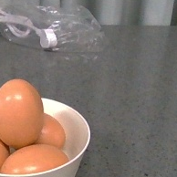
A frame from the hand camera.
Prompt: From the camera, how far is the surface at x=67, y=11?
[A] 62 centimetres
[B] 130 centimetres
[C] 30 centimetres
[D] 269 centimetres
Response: A

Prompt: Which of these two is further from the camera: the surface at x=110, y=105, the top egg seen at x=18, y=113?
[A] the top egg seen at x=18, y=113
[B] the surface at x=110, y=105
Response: B

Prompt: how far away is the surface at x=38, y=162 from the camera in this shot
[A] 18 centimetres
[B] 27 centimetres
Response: B

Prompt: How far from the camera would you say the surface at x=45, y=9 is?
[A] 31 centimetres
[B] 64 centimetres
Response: B

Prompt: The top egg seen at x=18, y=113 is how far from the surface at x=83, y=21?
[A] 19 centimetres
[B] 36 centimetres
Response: B

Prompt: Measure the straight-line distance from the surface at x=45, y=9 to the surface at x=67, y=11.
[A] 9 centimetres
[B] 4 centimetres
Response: B

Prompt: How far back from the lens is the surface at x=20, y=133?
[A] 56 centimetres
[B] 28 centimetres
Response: B

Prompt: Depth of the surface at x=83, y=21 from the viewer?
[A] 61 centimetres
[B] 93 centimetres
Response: A

